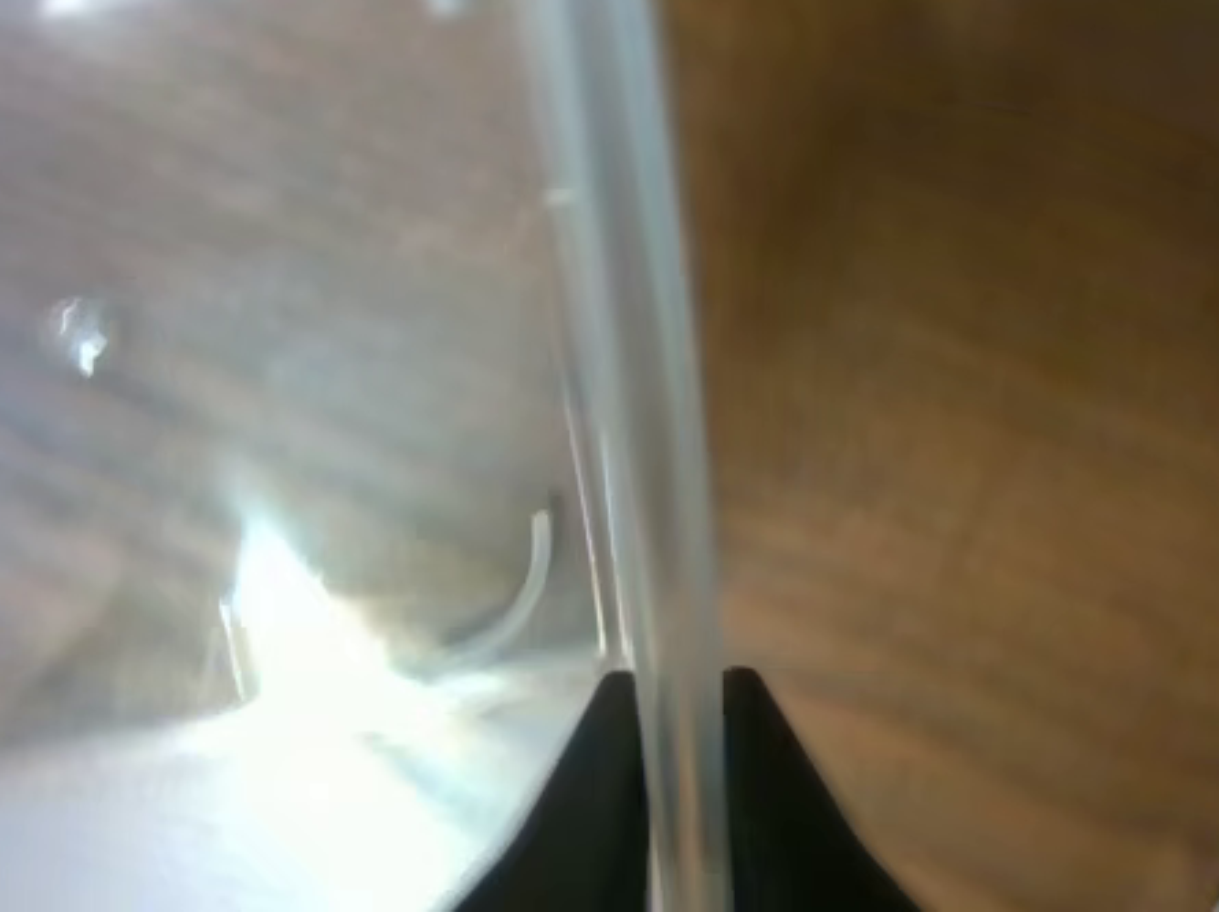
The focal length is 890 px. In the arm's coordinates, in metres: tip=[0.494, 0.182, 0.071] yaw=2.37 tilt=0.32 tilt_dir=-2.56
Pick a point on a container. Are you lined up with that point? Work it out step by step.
Container: at (256, 516)
Going straight down, the gripper lands at: (643, 548)
Offset right in the image ~ -0.073 m
Offset up in the image ~ 0.007 m
Image right, in the arm's axes = (cos(yaw), sin(yaw)) = (cos(2.37), sin(2.37)) = (-0.717, 0.697)
Image up, in the arm's axes = (-sin(yaw), cos(yaw)) = (-0.697, -0.717)
Move = offset right * image right + offset up * image up = -0.073 * (-0.717, 0.697) + 0.007 * (-0.697, -0.717) = (0.047, -0.056) m
Goal = tip + move = (0.494, 0.182) + (0.047, -0.056) = (0.541, 0.126) m
Length of the move = sqrt(0.047**2 + (-0.056)**2) = 0.073 m
Lined up (within 0.02 m)? 0.073 >= 0.02, so no
